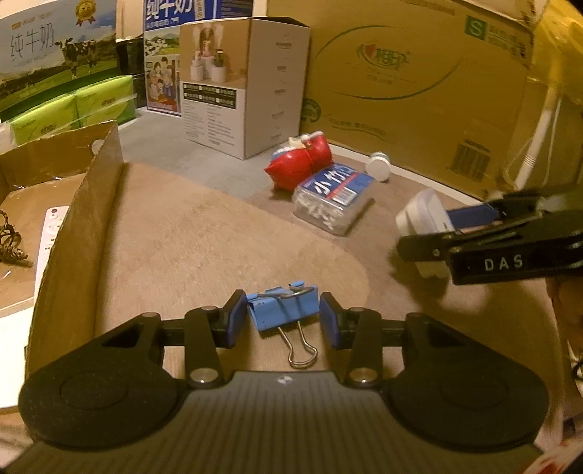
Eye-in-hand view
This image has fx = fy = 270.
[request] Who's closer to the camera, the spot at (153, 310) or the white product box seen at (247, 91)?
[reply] The spot at (153, 310).
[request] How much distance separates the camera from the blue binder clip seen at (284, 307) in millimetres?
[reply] ~146 mm.
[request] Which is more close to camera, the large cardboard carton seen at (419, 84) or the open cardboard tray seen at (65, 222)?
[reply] The open cardboard tray.
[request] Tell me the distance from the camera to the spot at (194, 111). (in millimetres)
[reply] ~337 mm.
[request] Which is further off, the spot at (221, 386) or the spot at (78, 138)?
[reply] The spot at (78, 138).
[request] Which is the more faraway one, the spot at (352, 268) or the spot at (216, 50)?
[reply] The spot at (216, 50).
